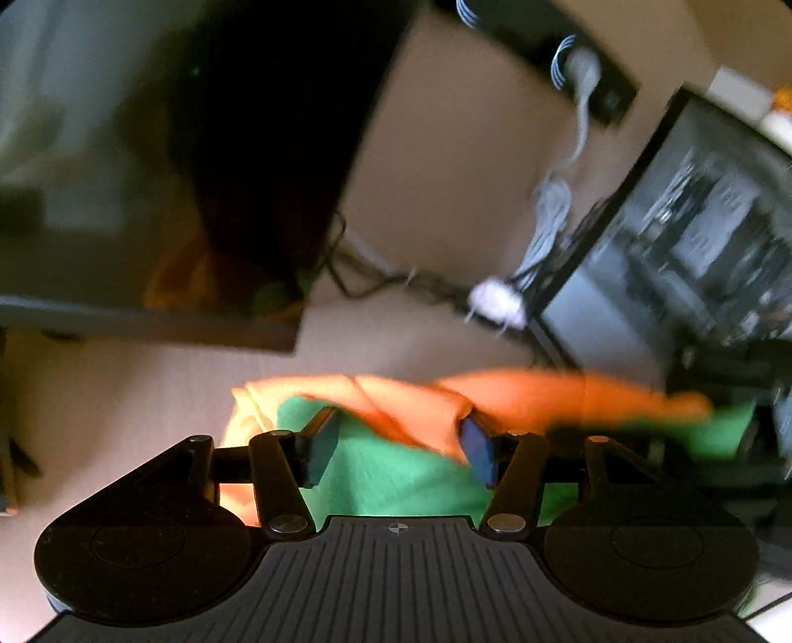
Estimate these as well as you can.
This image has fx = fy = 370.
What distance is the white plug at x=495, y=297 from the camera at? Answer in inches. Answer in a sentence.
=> Along the camera's viewing axis, the white plug at x=495, y=297 is 17 inches out.
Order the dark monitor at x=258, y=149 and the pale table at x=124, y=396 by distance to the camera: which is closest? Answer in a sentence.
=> Of the dark monitor at x=258, y=149 and the pale table at x=124, y=396, the shallower in depth is the dark monitor.
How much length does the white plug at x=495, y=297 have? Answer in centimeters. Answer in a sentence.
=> The physical length of the white plug at x=495, y=297 comes to roughly 7 centimeters.
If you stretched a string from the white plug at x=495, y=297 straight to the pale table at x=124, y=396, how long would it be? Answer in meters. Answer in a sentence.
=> The segment joining the white plug at x=495, y=297 and the pale table at x=124, y=396 has a length of 0.40 meters.
